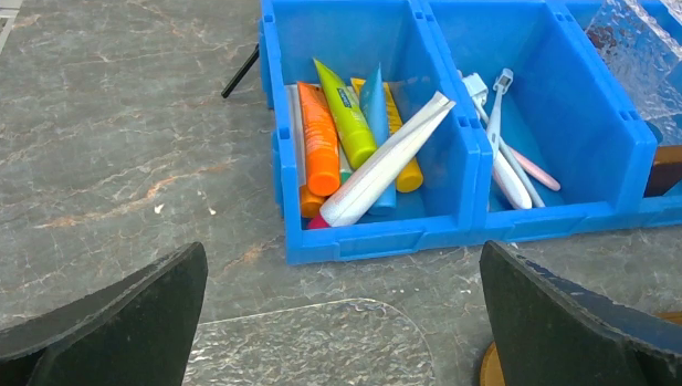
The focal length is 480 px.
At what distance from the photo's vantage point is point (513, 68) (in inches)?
21.76

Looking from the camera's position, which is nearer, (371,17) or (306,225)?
(306,225)

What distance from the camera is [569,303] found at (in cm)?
9.3

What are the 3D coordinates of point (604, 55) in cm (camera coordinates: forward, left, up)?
(49.7, -27.8, 14.5)

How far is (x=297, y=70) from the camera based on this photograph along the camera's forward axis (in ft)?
1.660

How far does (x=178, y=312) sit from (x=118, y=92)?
44.6cm

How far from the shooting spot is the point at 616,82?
43.2 cm

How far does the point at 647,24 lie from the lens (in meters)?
0.425

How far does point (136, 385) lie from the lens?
100 mm

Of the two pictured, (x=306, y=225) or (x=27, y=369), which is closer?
(x=27, y=369)

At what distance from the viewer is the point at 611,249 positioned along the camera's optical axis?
0.464m

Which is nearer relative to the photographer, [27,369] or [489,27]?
[27,369]

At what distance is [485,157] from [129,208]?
0.310 meters

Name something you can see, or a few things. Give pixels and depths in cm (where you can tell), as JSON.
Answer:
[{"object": "toothbrush", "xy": [497, 111], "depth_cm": 50.2}, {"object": "blue bin", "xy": [370, 242], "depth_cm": 38.6}, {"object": "clear plastic holder", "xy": [664, 33]}, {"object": "orange tube", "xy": [319, 138], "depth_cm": 42.6}, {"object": "white tube", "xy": [387, 155], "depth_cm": 38.5}, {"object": "green tube", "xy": [346, 116], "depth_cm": 43.9}]

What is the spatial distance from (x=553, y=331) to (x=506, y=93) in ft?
1.688

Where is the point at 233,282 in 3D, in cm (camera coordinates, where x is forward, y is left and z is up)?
(40.2, 9.0, -7.5)

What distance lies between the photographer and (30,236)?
0.404m

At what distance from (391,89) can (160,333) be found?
1.468 feet
